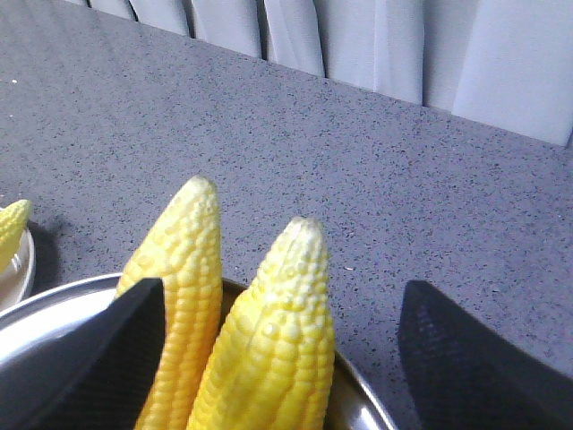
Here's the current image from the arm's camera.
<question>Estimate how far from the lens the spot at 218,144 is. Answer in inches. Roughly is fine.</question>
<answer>18 inches</answer>
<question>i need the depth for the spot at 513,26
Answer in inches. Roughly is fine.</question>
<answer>13 inches</answer>
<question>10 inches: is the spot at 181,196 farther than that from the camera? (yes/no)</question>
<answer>No</answer>
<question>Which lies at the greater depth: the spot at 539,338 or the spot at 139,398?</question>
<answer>The spot at 539,338</answer>
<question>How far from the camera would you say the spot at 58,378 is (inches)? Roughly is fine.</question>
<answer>3 inches</answer>
